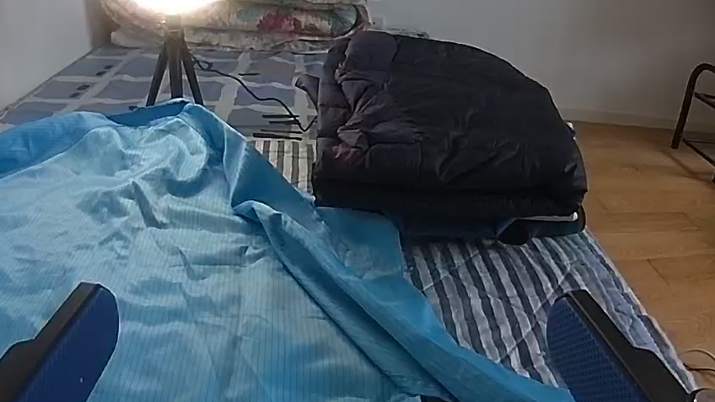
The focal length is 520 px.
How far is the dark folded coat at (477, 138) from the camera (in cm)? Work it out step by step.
Physical size ≈ 28.4 cm
Edges: (314, 127), (577, 146)
Apparent size = √((577 - 314)² + (146 - 127)²) = 264 px
Distance = focal length · physical size / apparent size = 520 · 28.4 / 264 = 55.9 cm
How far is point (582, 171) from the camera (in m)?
0.487
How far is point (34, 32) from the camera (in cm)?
103.7
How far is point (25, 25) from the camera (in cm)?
99.5
